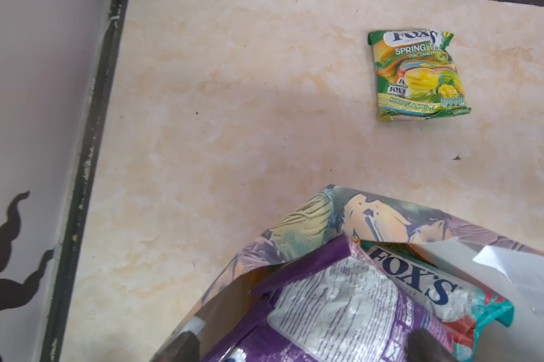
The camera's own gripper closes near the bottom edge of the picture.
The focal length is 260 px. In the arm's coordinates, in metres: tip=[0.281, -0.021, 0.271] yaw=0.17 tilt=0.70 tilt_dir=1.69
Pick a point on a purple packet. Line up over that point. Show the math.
Purple packet: pixel (307, 359)
Where the gripper would land: (288, 287)
Gap right in the image ≈ 0.007 m
Gap up in the image ≈ -0.015 m
Image right, in the arm's axes = (cos(yaw), sin(yaw)) = (cos(0.17), sin(0.17)) = (0.986, 0.169)
Image up, in the arm's axes = (-sin(yaw), cos(yaw)) = (-0.169, 0.986)
Move = gap right · image right + gap up · image up = 0.007 · (0.986, 0.169) + (-0.015) · (-0.169, 0.986) = (0.009, -0.014) m
Target = tip + move = (0.281, -0.021) + (0.009, -0.014) = (0.290, -0.035) m
Length of the move = √(0.009² + (-0.014)²) = 0.017 m
Lined up before moving (within 0.02 m)? 0.017 < 0.02, so yes
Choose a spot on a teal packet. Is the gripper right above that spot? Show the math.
Teal packet: pixel (487, 311)
Where the gripper would land: (288, 287)
Gap right in the image ≈ 0.125 m
Gap up in the image ≈ 0.000 m
Image right, in the arm's axes = (cos(yaw), sin(yaw)) = (cos(0.17), sin(0.17)) = (0.986, 0.169)
Image up, in the arm's axes = (-sin(yaw), cos(yaw)) = (-0.169, 0.986)
Move = gap right · image right + gap up · image up = 0.125 · (0.986, 0.169) + 0.000 · (-0.169, 0.986) = (0.123, 0.021) m
Target = tip + move = (0.281, -0.021) + (0.123, 0.021) = (0.404, 0.000) m
Length of the move = √(0.123² + 0.021²) = 0.125 m
Lined up (within 0.02 m)? 0.125 ≥ 0.02, so no
